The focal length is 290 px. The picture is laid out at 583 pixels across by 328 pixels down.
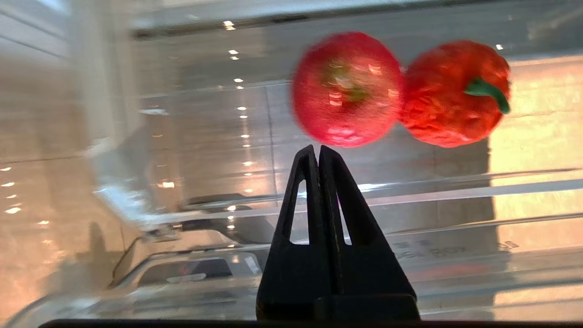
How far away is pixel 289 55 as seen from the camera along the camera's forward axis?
323 mm

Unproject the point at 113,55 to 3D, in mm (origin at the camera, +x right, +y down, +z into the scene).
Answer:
(-197, -117, 326)

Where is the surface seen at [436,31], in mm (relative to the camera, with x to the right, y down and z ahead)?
(154, -141, 319)

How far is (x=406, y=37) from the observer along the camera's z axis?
32.0cm

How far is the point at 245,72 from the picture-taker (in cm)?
32.5

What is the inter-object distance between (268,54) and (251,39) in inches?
0.95

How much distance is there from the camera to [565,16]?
0.316m

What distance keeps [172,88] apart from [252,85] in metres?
0.088

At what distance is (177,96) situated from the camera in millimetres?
331

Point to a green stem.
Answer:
(484, 89)

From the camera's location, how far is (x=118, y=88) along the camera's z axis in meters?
0.327

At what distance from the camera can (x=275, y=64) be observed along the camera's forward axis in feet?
1.065

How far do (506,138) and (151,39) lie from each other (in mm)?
420

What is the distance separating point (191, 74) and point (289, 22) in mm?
120

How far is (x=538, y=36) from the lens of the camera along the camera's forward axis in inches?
12.64
